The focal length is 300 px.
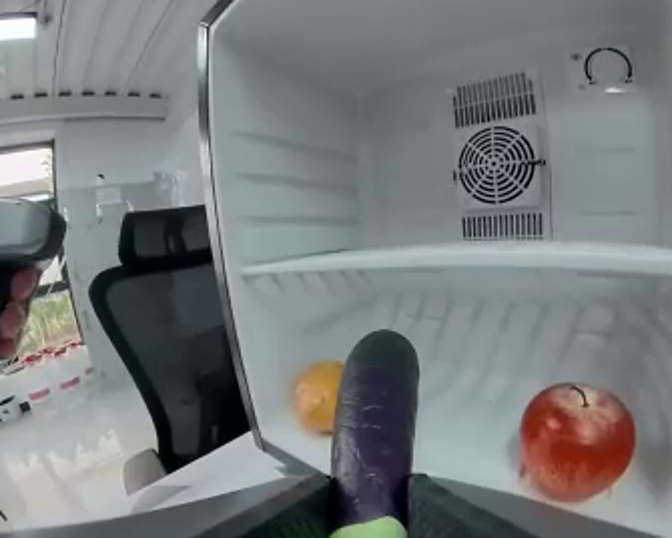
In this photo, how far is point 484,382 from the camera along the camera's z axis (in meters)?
0.319

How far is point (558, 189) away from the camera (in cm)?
25.4

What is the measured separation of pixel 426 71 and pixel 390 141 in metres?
0.095

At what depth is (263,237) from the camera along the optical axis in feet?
0.977

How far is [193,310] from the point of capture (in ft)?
2.649

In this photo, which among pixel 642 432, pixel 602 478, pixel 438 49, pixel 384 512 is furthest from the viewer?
pixel 438 49

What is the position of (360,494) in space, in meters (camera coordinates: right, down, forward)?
(0.007, 0.080, 0.089)

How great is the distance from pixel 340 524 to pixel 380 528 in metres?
0.015

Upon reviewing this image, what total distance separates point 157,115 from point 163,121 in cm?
9.5

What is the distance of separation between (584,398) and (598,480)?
0.055m

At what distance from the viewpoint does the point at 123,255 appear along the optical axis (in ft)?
2.336

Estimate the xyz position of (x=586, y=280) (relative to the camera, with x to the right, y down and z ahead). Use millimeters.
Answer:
(249, 2, 247)

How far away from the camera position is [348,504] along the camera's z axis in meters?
0.088

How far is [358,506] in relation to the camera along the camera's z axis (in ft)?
0.284

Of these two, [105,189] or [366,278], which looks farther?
[105,189]

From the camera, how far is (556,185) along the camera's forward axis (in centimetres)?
25.5

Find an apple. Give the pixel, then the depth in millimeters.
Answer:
(576, 440), 128 millimeters

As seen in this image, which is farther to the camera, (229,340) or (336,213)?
(336,213)

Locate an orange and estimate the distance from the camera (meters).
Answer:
(317, 398), 0.253 meters

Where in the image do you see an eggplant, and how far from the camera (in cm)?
[378,406], 11.0 cm
